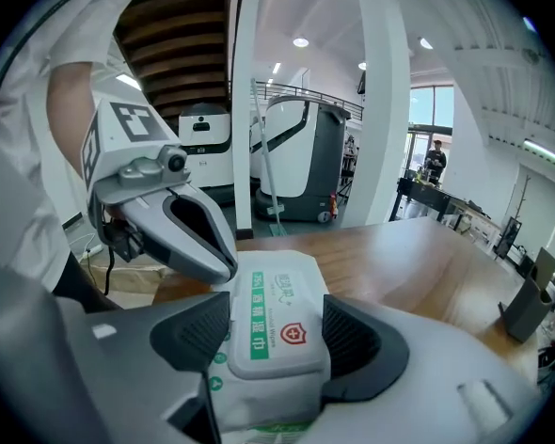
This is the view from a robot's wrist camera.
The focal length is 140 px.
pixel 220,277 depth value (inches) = 4
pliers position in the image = not in this picture
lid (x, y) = 277,326
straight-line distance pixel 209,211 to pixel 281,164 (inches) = 41
